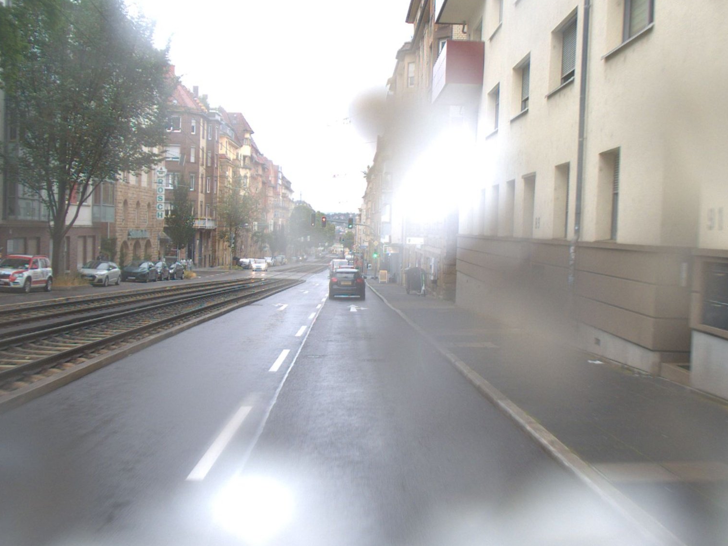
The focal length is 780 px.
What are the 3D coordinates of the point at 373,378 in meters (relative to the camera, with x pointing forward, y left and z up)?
(11.06, -0.13, -1.42)

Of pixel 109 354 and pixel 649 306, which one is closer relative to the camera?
pixel 649 306

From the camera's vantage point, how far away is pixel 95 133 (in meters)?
36.0

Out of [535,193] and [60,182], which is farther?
[60,182]

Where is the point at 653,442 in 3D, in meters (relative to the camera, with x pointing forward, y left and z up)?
(6.74, -2.48, -1.38)

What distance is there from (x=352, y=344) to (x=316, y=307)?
1456 cm

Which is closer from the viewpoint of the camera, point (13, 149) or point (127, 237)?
point (13, 149)

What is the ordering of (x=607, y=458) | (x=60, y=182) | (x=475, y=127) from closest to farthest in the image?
(x=607, y=458) → (x=475, y=127) → (x=60, y=182)

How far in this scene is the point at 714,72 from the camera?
9.08 m

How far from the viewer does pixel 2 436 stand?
681cm

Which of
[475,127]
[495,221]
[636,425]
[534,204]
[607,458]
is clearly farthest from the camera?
[475,127]

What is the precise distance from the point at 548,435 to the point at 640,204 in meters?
5.43

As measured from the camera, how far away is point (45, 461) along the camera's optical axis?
19.6 feet

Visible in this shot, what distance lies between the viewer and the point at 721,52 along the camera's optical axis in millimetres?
8938

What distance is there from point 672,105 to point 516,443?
5.54 meters

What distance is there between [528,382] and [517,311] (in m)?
9.41

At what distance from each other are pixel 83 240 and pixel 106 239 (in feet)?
23.4

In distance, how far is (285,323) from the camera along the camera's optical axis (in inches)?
819

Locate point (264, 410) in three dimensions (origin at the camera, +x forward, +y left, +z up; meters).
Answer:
(8.41, 1.07, -1.41)

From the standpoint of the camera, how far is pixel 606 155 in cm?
1319

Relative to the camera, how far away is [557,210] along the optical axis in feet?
52.6

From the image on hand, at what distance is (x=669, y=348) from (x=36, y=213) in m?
41.6

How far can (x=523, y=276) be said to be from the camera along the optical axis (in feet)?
61.9
